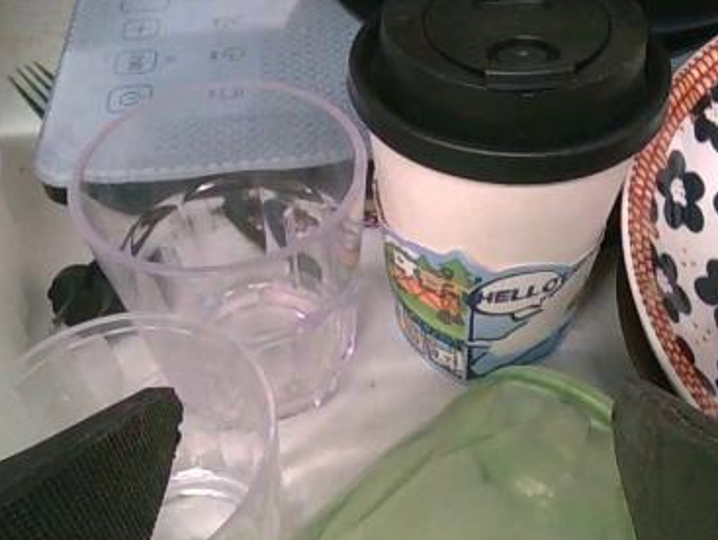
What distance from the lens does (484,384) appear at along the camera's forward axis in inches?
9.14

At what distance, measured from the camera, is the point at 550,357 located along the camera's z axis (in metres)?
0.27

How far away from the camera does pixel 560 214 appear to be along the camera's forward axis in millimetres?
203

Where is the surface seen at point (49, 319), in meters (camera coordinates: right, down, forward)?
(-0.112, 0.018, 0.283)

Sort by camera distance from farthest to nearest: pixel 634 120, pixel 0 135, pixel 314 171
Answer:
1. pixel 0 135
2. pixel 314 171
3. pixel 634 120

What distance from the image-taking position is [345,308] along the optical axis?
0.839ft

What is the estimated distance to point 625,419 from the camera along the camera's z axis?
13.9cm

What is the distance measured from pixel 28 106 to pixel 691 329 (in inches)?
12.53

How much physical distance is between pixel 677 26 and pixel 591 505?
0.576ft

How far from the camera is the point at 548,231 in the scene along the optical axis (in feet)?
0.68

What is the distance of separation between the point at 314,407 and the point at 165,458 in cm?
12.1

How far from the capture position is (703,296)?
23.9 centimetres

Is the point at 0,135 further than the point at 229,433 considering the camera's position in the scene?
Yes

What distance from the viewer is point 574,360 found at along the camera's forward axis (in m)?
0.27

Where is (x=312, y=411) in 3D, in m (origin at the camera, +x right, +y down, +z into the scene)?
(-0.016, 0.049, 0.264)

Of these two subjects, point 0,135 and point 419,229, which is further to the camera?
point 0,135

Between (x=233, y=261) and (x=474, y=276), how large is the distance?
100mm

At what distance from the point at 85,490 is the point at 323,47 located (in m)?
0.25

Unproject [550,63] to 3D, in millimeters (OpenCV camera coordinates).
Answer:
(46, -49, 184)

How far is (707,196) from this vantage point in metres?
0.25

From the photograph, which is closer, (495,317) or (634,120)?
(634,120)

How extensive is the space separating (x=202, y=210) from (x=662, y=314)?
15.7 cm

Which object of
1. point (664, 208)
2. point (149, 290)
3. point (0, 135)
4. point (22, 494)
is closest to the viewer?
point (22, 494)
